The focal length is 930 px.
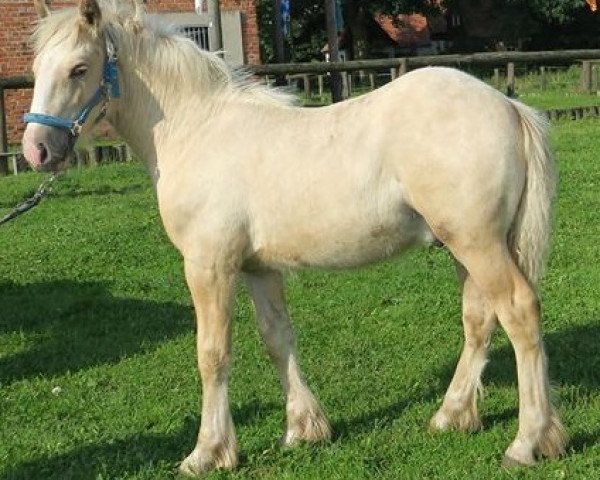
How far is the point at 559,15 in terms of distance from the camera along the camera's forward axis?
47438 mm

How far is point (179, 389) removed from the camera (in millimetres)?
5504

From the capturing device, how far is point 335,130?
4141 millimetres

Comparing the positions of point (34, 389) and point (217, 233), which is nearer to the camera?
point (217, 233)

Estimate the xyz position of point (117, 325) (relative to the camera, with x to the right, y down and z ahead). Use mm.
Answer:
(-1335, 625, 6832)

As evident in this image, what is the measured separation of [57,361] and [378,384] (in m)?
2.18

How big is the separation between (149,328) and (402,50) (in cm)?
5161

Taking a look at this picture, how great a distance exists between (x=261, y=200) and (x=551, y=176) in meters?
1.26

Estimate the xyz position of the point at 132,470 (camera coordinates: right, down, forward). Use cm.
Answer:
(-79, 109, 440)

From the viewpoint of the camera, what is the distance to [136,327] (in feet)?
22.1

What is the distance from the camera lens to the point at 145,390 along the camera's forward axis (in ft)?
18.0

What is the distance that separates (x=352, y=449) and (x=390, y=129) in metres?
1.56

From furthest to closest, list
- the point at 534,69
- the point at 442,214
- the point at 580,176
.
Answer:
1. the point at 534,69
2. the point at 580,176
3. the point at 442,214

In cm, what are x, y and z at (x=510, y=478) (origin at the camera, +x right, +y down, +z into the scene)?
(90, 101, 397)

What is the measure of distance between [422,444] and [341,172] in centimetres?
140

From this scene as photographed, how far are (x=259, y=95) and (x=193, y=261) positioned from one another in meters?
0.90

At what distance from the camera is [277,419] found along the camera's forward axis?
195 inches

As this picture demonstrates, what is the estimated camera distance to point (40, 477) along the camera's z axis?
4.43 metres

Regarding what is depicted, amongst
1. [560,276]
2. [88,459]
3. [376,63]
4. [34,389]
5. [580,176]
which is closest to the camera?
[88,459]

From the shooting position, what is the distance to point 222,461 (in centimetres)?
434

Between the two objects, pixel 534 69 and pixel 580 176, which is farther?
pixel 534 69

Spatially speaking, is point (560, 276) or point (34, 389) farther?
point (560, 276)

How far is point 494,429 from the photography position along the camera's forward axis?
15.1 ft
